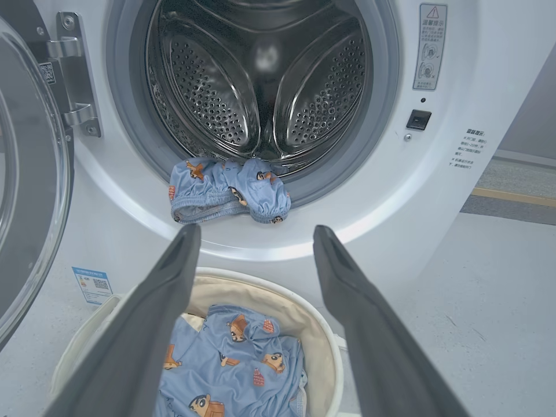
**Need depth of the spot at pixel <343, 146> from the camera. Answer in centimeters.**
Close to 36.6 centimeters.

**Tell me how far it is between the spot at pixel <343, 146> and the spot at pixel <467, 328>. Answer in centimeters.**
~61.3 centimeters

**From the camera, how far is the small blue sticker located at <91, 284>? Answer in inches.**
About 19.8 inches.

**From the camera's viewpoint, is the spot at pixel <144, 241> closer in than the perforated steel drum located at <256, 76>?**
yes

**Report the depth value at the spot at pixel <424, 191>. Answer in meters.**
Maybe 0.367 meters.

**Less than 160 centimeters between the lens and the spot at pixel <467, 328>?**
yes

